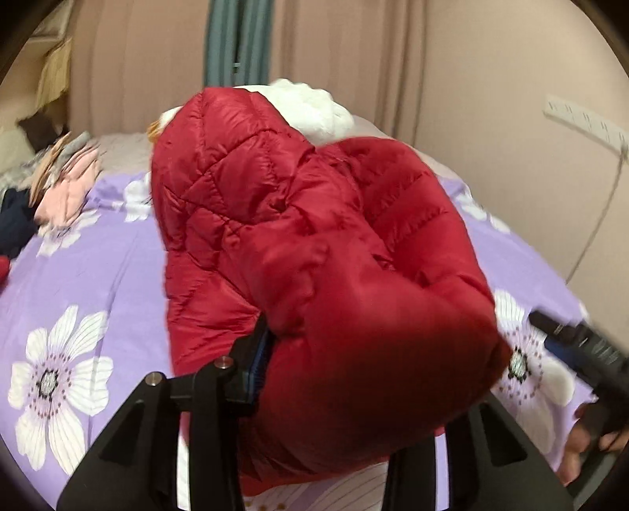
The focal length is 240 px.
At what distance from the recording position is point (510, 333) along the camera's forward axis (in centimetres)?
21.8

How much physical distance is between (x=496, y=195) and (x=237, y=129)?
1177mm

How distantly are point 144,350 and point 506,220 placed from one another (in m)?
1.239

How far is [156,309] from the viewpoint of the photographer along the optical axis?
0.236 meters

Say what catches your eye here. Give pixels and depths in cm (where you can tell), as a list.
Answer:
- red quilted puffer jacket (315,244)
- power strip (586,122)
- purple floral bedspread (87,267)
- white fluffy garment (315,106): 54.7 cm

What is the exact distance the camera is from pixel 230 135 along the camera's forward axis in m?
0.105

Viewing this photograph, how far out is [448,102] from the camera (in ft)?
3.309

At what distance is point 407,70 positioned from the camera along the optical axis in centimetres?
106.4

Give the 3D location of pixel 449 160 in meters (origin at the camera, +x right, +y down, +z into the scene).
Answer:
(0.754, -0.542, 1.128)

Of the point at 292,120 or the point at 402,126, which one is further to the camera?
the point at 402,126

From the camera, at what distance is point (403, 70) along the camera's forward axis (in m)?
1.076

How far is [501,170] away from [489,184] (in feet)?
0.329

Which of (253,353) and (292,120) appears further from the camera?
(292,120)

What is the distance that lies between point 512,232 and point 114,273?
79.4cm

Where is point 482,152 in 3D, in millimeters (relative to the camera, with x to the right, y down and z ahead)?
(815, -511, 886)

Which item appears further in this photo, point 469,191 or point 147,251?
point 469,191

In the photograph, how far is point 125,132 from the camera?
932 mm

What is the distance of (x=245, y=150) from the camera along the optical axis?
0.344 feet
